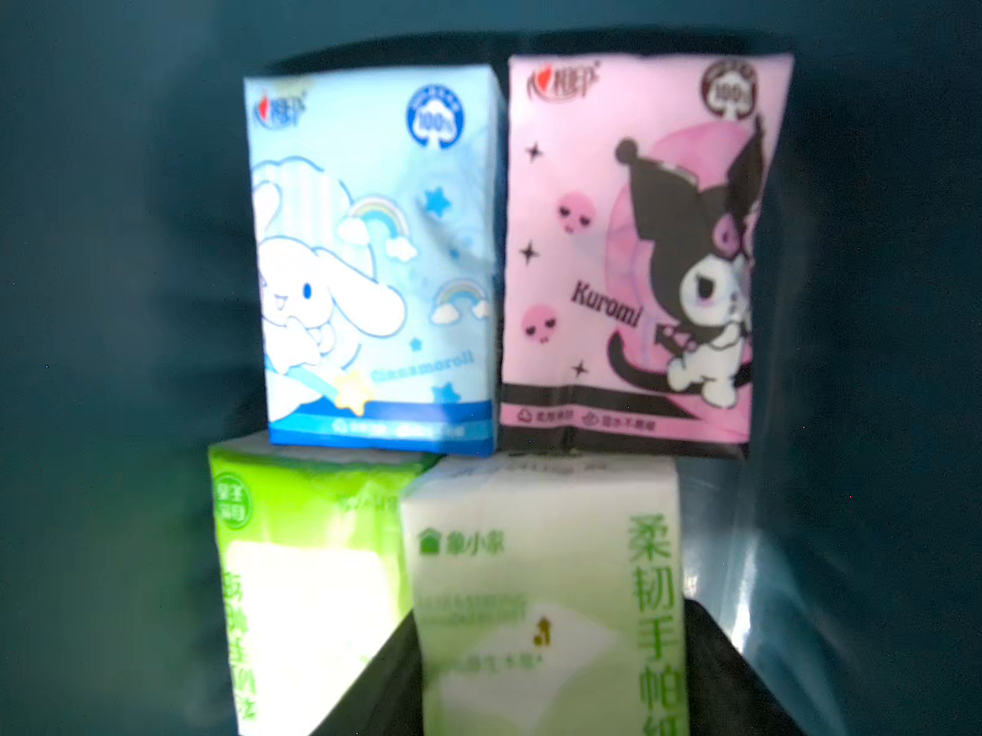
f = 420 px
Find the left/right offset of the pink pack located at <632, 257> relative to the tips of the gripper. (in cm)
Right: 1.5 centimetres

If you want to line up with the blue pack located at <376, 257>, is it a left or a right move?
Left

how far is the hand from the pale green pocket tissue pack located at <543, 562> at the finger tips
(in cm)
3.3 centimetres

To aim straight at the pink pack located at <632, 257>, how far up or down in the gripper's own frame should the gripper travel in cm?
Up: 7.2 centimetres

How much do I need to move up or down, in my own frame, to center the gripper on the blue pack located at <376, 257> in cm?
Up: 7.1 centimetres

